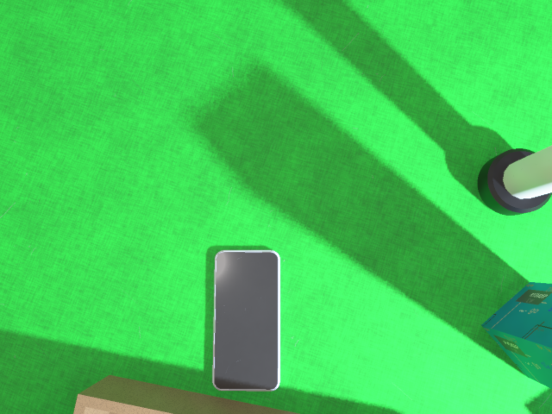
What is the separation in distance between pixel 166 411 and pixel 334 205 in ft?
0.883

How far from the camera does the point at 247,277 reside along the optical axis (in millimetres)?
505

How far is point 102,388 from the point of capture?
45.8 centimetres

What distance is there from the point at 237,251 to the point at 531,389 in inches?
13.56

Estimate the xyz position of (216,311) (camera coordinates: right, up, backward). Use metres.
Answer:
(-0.065, -0.114, -0.501)

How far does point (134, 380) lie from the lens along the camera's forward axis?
0.501 m

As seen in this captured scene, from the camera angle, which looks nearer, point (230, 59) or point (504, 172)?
point (504, 172)

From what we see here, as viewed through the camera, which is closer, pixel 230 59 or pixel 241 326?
pixel 241 326

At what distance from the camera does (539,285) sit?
0.477 meters

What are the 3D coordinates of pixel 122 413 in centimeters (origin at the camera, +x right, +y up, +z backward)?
(-14.1, -19.1, -42.7)

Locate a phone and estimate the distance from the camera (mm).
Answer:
(247, 321), 499 mm

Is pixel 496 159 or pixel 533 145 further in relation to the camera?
pixel 533 145

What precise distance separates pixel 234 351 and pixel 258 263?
97mm

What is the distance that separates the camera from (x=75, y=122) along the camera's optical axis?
0.542 meters

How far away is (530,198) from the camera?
47.8 centimetres

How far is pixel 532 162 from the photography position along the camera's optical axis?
1.392 ft

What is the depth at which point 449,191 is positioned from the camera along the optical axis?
51.7 cm

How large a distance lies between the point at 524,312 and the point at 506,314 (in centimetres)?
2.8
